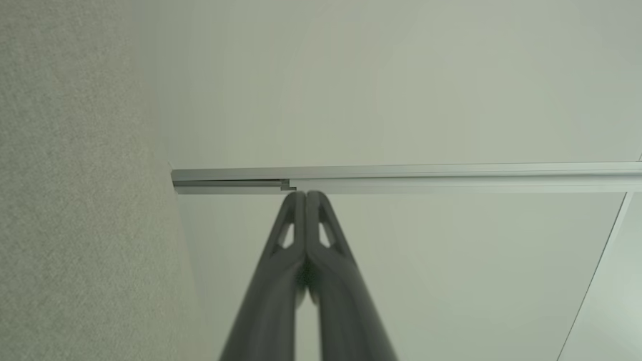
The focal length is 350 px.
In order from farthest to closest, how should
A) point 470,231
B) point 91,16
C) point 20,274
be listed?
point 470,231 > point 91,16 > point 20,274

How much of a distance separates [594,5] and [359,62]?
41.7 centimetres

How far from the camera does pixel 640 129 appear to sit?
702mm

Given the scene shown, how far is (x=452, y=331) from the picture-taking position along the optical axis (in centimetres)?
95.6

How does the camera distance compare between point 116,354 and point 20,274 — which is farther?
point 116,354

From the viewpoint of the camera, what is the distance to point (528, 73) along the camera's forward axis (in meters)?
0.65

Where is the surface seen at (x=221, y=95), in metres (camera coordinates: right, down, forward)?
(-0.187, -0.162, 0.662)

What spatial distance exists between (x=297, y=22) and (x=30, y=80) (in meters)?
0.48

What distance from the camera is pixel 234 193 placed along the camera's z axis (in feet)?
2.50

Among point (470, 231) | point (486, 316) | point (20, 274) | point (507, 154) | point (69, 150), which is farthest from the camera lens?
point (486, 316)

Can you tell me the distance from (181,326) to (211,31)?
1.566 ft

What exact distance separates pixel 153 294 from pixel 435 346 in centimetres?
87.2

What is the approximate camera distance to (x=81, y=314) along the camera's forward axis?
0.23 metres

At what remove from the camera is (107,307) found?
0.872ft

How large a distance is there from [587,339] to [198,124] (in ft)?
3.67

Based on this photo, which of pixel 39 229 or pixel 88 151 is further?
pixel 88 151

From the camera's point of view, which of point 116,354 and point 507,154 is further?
point 507,154

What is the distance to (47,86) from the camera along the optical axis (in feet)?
0.69

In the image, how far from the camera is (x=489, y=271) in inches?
34.01

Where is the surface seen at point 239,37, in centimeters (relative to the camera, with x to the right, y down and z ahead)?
(-14.4, -25.3, 61.5)

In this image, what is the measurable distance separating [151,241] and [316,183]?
43.1 cm

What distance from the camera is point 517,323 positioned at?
94.2 cm

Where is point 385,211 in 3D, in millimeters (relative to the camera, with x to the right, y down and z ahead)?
(144, 67, 787)
